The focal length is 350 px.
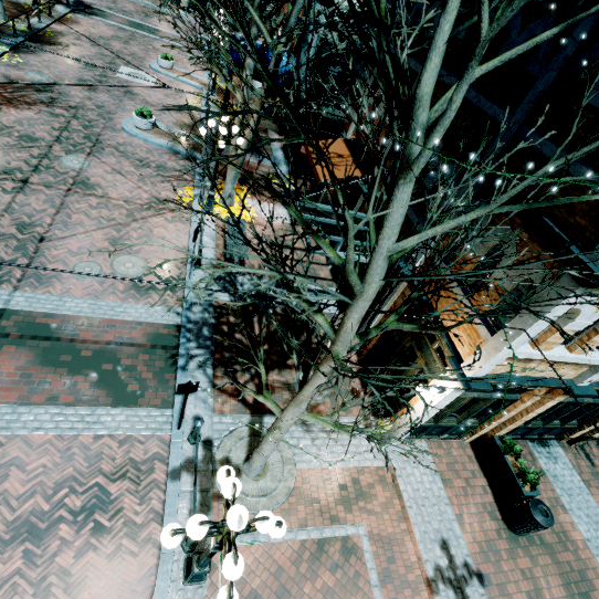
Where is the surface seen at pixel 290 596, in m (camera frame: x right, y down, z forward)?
(-0.18, 5.40, 6.39)

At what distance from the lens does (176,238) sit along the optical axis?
40.3 ft

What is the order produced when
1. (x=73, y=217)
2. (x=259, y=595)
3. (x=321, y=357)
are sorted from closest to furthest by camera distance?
(x=259, y=595) < (x=321, y=357) < (x=73, y=217)

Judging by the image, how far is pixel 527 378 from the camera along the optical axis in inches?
296

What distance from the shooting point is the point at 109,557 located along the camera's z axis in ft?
19.6

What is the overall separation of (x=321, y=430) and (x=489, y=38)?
8281mm

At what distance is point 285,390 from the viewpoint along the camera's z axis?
9352 millimetres

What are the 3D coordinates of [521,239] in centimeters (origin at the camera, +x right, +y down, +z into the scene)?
(389, -106, 640)

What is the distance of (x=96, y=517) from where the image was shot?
626 cm

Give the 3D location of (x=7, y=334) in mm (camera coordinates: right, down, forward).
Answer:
(-6818, 811, 7965)

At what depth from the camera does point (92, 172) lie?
13.2 metres

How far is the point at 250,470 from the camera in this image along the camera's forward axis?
745 centimetres

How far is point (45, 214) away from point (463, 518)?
14577 mm

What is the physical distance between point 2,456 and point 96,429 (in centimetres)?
157

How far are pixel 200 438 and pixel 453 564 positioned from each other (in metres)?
6.13

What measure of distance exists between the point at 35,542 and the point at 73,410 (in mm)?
2369

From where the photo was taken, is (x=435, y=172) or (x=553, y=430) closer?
(x=435, y=172)

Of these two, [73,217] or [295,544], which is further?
[73,217]

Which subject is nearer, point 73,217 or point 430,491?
point 430,491

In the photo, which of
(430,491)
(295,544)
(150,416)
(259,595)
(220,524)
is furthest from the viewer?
(430,491)

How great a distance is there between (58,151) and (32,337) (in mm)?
9041

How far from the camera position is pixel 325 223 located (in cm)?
1611

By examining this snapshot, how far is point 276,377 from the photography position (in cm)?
955
